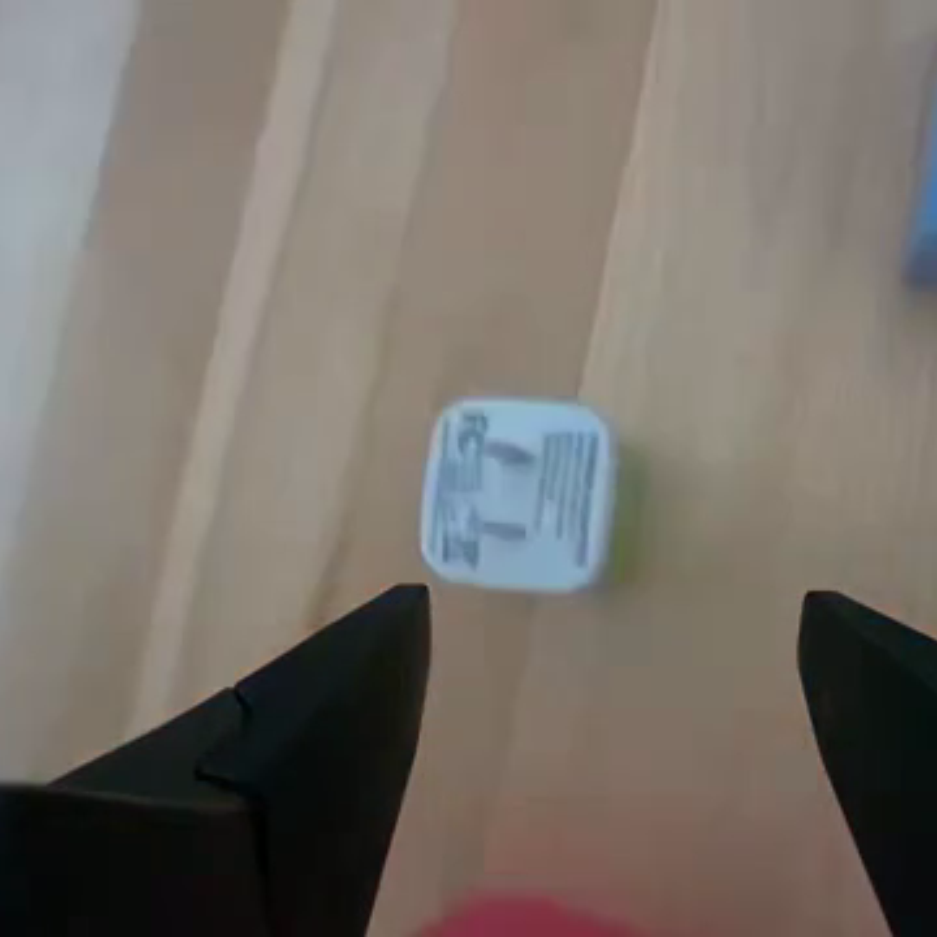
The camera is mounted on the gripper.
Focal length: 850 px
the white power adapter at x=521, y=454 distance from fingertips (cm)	4.1
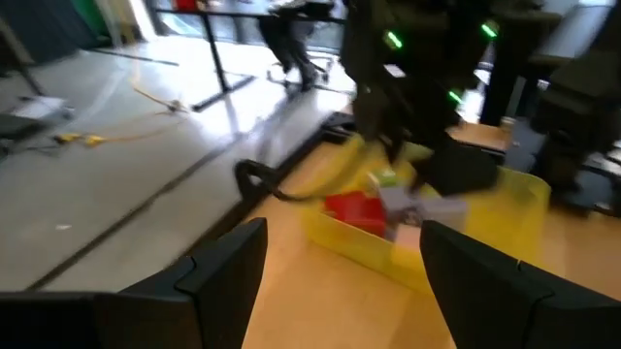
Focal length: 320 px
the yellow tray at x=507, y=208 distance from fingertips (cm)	39.8
